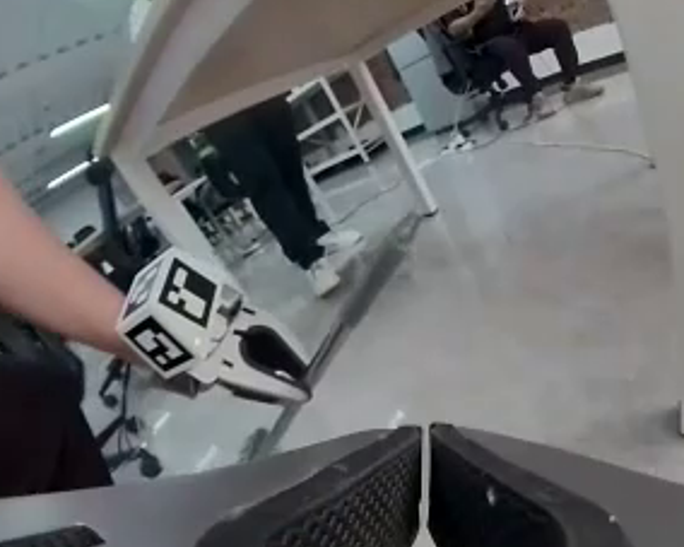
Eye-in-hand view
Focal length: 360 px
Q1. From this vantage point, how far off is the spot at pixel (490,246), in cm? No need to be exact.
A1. 96 cm

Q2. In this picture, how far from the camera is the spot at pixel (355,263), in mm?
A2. 1410 mm

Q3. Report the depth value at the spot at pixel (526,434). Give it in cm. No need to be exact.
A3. 48 cm

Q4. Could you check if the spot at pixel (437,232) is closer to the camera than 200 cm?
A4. Yes

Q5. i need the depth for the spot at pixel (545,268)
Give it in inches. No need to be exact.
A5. 30 in

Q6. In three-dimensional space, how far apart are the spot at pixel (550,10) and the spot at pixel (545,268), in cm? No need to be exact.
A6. 271 cm

